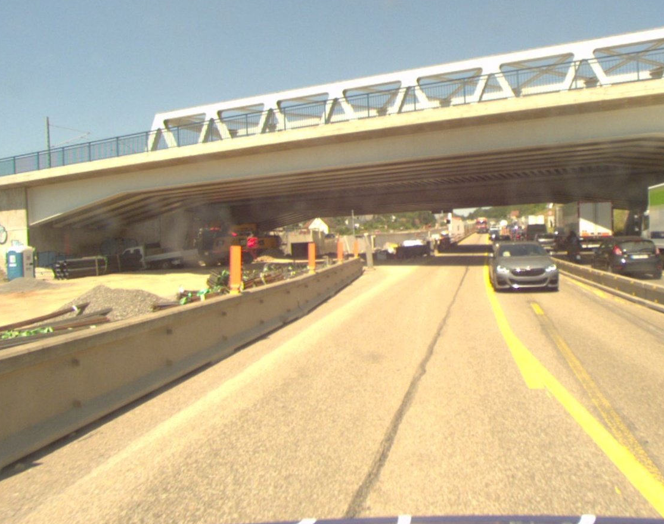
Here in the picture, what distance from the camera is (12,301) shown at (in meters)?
25.6

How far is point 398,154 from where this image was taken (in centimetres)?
2743

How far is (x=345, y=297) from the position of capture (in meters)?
15.6

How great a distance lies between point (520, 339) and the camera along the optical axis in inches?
338

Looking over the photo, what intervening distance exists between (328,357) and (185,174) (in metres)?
28.8

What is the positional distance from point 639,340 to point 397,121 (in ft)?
63.9

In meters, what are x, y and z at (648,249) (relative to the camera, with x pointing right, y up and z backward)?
(10.23, 0.39, -16.13)

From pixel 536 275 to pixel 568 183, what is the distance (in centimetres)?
4117

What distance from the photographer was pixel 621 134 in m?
22.0

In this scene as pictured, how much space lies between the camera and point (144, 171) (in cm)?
3602

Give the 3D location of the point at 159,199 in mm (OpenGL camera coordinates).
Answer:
(-12110, 4599, -41568)

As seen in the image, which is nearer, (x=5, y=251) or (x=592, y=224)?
(x=592, y=224)

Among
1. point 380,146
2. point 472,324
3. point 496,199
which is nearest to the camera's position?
point 472,324

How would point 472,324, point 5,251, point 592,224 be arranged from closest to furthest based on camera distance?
point 472,324 < point 592,224 < point 5,251

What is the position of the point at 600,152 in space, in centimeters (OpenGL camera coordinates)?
(1373, 552, -2570)

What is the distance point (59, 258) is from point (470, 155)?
32849mm

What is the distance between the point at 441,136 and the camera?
26.2m

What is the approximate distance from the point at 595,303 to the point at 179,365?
9.97 m

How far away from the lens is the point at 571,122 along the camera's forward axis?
23031 millimetres

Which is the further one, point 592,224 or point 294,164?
point 592,224

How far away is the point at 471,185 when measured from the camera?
180 ft

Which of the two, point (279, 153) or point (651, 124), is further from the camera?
point (279, 153)

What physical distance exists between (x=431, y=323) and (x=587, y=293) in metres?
6.52
